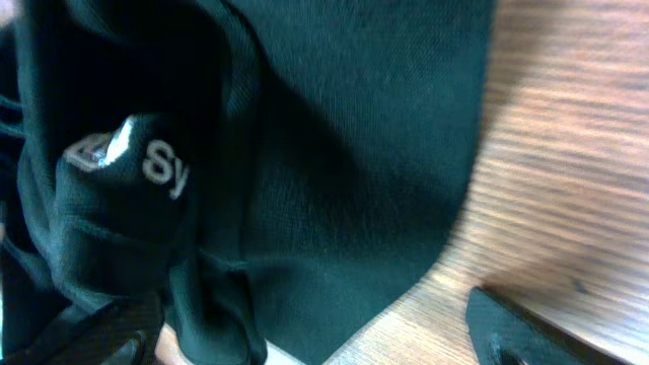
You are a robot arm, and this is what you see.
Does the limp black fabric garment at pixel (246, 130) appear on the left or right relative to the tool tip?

Easy: left.

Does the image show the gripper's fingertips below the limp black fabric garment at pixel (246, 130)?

Yes.

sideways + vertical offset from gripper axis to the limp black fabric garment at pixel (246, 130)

Go 0.9 in to the left and 1.7 in up.

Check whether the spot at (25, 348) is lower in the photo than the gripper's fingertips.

Yes.

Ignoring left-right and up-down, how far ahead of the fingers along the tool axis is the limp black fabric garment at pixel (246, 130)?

1.1 in from the fingertips.

